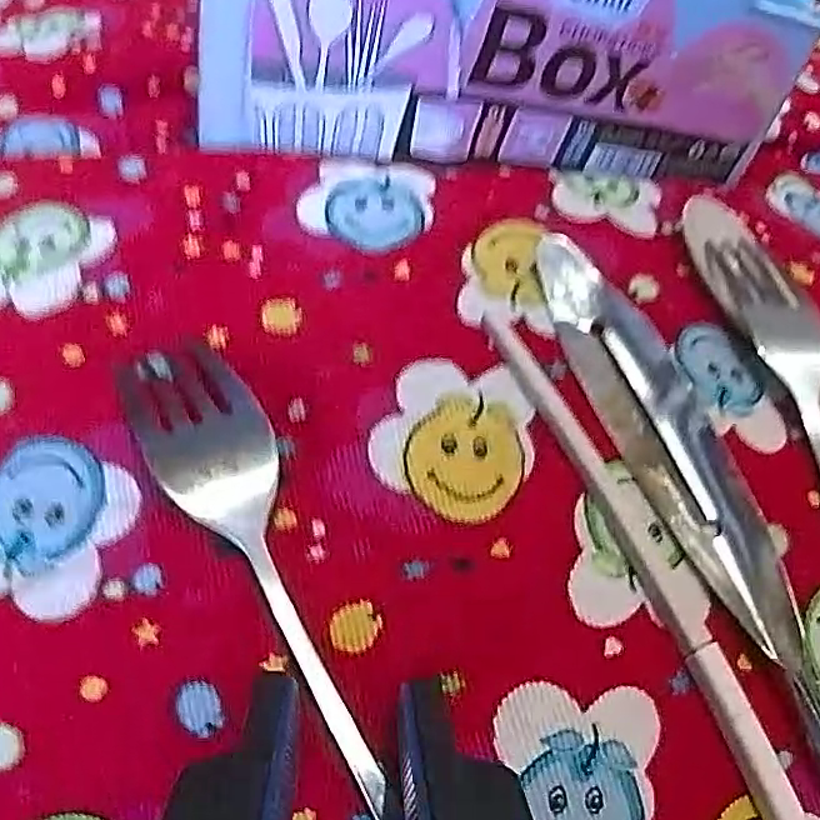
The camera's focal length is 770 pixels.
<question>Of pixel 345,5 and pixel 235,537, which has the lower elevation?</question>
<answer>pixel 235,537</answer>
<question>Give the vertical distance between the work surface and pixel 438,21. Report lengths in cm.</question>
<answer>4.4 cm</answer>
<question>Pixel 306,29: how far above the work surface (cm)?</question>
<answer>3.8 cm</answer>
